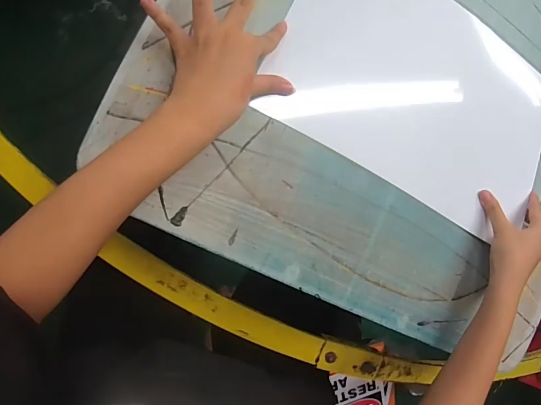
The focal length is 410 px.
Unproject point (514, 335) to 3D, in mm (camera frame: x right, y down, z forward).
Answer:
(331, 167, 454)

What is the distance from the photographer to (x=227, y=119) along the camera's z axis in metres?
0.313

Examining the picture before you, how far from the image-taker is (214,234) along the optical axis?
0.365 m

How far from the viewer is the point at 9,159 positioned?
0.451m

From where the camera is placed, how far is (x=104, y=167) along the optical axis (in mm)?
270

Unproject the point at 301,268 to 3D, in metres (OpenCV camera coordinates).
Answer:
(0.029, 0.062, 0.384)

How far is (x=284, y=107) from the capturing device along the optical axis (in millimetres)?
973

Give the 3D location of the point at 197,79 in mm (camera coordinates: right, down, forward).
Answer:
(-54, -95, 300)

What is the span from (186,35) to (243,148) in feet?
0.374

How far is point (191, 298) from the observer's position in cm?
49.2

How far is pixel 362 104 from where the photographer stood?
3.114 feet

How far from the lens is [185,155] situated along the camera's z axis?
299 mm

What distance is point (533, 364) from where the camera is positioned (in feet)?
2.170
